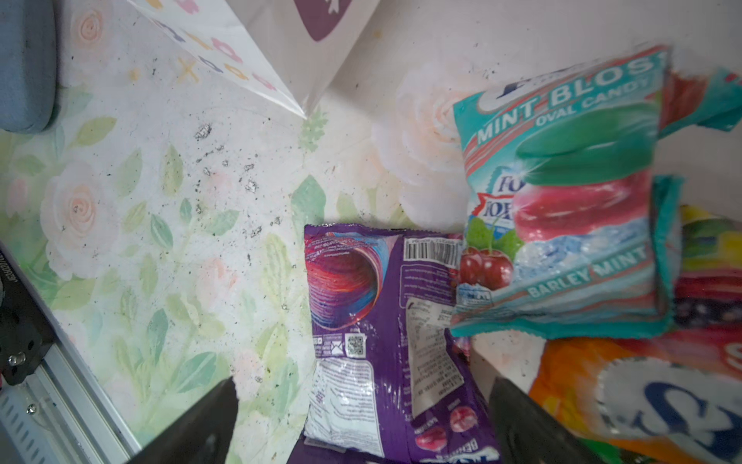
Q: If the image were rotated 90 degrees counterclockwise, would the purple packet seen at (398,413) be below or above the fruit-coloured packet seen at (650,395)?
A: below
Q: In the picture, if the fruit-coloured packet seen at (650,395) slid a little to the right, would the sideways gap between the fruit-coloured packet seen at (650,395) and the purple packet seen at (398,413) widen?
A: yes
